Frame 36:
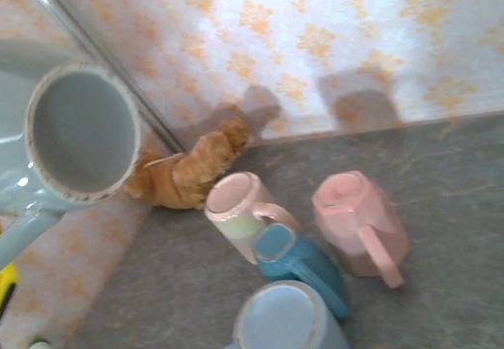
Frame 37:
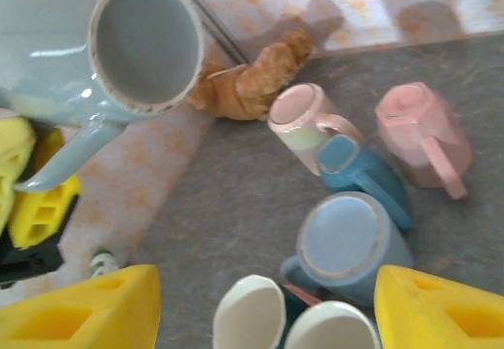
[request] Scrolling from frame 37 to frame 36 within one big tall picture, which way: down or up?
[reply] Up
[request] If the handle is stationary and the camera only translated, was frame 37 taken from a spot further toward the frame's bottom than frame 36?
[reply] Yes
